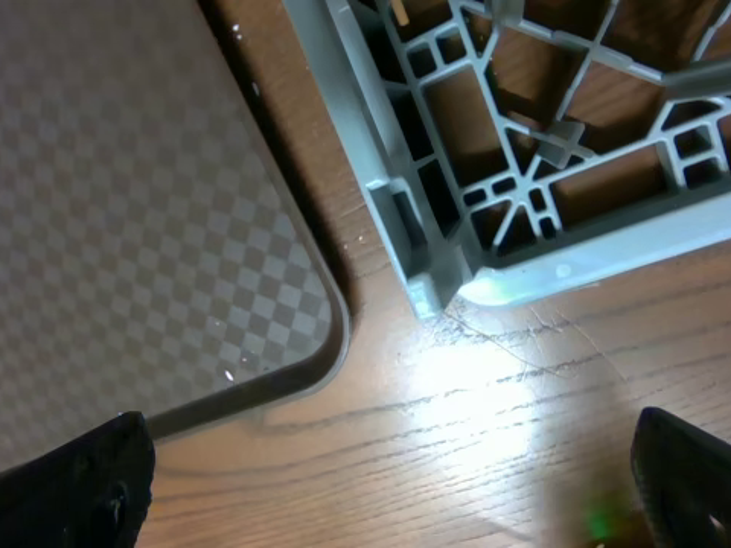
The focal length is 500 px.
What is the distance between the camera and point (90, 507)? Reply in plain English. 7.9cm or so.
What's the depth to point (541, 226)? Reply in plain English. It's 22.2cm away.
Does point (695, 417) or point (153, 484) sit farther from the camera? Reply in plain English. I think point (153, 484).
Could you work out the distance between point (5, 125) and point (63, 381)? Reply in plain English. Roughly 16.6cm.
